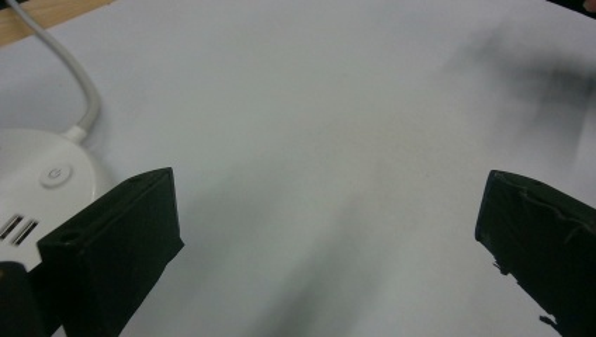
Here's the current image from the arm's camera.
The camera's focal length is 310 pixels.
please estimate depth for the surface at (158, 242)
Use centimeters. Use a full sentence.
The surface at (158, 242) appears at a camera distance of 7.9 centimeters.

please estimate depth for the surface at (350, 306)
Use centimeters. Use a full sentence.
The surface at (350, 306) appears at a camera distance of 17.5 centimeters.

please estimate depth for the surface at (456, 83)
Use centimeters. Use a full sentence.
The surface at (456, 83) appears at a camera distance of 30.0 centimeters.

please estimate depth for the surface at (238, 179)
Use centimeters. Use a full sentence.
The surface at (238, 179) appears at a camera distance of 21.5 centimeters.

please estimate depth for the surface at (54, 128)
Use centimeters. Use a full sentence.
The surface at (54, 128) appears at a camera distance of 22.3 centimeters.

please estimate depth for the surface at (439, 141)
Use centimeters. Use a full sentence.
The surface at (439, 141) appears at a camera distance of 25.5 centimeters.

